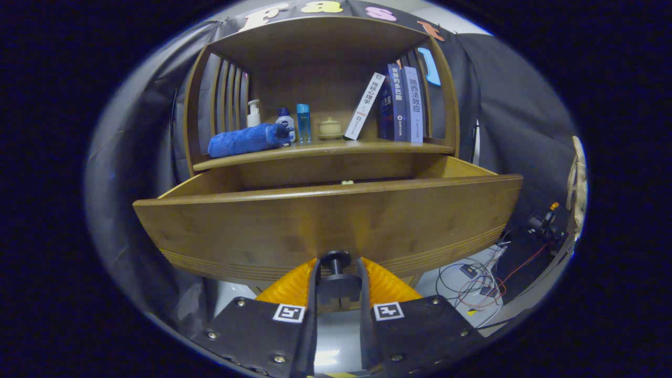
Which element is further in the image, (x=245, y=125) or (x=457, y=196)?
(x=245, y=125)

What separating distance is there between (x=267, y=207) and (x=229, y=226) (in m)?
0.046

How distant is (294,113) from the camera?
522mm

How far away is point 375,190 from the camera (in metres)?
0.121

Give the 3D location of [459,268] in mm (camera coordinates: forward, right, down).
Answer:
(416, 397, 272)

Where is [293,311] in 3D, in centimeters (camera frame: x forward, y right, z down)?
(6.2, -2.2, 6.3)

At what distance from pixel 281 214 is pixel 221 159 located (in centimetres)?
25.6

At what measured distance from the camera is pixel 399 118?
1.246ft

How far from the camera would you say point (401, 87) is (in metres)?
0.342

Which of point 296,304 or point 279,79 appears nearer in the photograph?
point 296,304

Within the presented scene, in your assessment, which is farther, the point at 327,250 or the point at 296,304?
the point at 327,250

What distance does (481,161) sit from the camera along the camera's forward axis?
0.799 m

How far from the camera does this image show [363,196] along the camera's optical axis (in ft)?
0.398

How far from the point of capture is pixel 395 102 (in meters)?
0.362

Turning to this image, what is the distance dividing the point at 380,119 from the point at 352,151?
1.059ft

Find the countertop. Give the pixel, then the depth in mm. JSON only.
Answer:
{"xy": [325, 151], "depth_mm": 263}

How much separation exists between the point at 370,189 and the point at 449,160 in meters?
0.268

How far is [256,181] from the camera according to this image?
41.6cm
